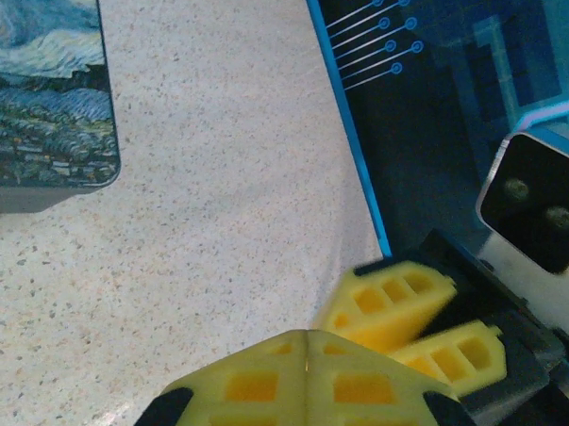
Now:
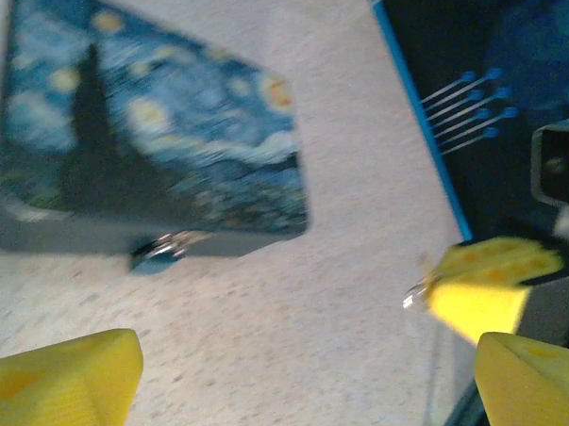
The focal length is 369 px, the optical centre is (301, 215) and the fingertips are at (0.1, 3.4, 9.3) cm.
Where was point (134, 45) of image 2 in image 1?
out of view
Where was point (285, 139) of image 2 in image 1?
[81, 43]
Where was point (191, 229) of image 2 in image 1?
out of view
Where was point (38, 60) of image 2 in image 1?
out of view
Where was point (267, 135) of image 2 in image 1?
[40, 31]
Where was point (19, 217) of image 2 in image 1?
out of view
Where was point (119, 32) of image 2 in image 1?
out of view
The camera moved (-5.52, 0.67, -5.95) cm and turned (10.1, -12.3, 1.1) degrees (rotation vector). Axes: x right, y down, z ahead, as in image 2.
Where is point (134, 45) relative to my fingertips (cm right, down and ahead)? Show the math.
In image 1: out of view, so can't triangulate
Depth by eye ≈ 20.2 cm
Right of the camera ≈ -9.3 cm
Down from the camera ≈ -9.4 cm
From the fingertips = (right, down, depth) - fingertips = (-9.3, -9.4, 20.2) - (0.1, 3.4, 9.3) = (-9.4, -12.8, 10.9) cm
Would closing now pinch that exact spot? no
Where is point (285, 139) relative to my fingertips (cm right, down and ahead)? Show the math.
In image 1: (81, 43)
Lens distortion: small
Without the rotation = (81, 43) rotated by (-10.1, 12.3, -1.1) degrees = (185, 132)
Shift in x = 185 - 285 = -100 px
Pixels from centre = 185 - 301 = -116 px
Depth = (focal length · move right - pixels from centre · move ahead) / shift = (369 · (-5.52) - (-116) · (-5.95)) / (-100) = (-2036.88 - 690.2) / (-100) = -2727.08 / (-100) = 27.3 cm
Right of the camera = (x - centre x) · depth / focal length = (285 - 301) · 27.3 / 369 = -1.2 cm
Down from the camera = (y - centre y) · depth / focal length = (139 - 215) · 27.3 / 369 = -5.6 cm
From the fingertips = (right, down, depth) - fingertips = (-1.2, -5.6, 27.3) - (0.1, 3.4, 9.3) = (-1.3, -9.0, 18.0) cm
Would closing now pinch that exact spot? no
